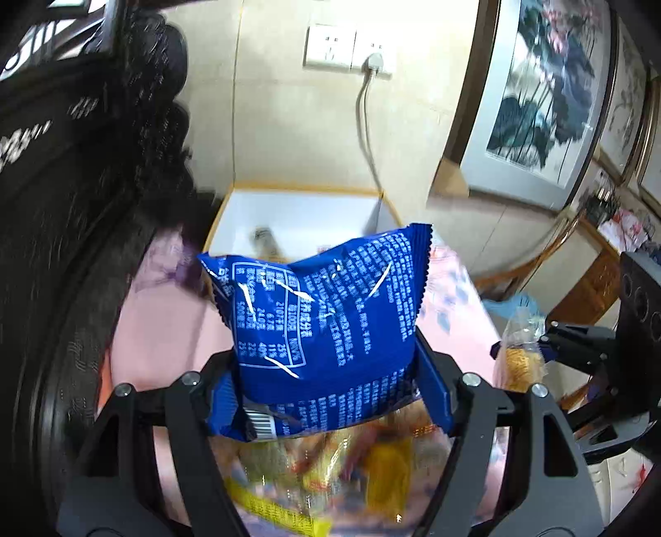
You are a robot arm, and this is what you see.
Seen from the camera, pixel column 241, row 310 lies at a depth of 7.6 cm.
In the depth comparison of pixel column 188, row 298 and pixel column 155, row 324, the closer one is pixel column 155, row 324.
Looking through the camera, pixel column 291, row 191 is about 50.2 cm away.
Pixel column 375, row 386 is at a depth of 8.9 cm.
